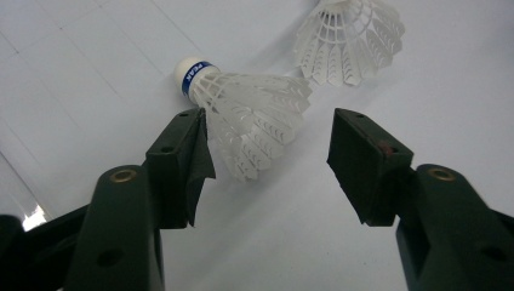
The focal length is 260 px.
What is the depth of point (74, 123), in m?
0.159
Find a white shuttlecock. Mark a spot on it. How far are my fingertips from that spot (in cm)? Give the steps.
Where the fingertips would meet: at (269, 134), depth ~ 10.8 cm
White shuttlecock: at (352, 29), depth ~ 18.4 cm
Forward = object depth - fingertip depth = 18.4 - 10.8 = 7.6 cm
Right of the fingertips ~ 6.2 cm
Down from the fingertips ~ -7.7 cm
Total distance = sqrt(forward**2 + right**2 + down**2) = sqrt(7.6**2 + 6.2**2 + (-7.7)**2) = 12.5 cm
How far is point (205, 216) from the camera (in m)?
0.153
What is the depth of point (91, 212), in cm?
6.2
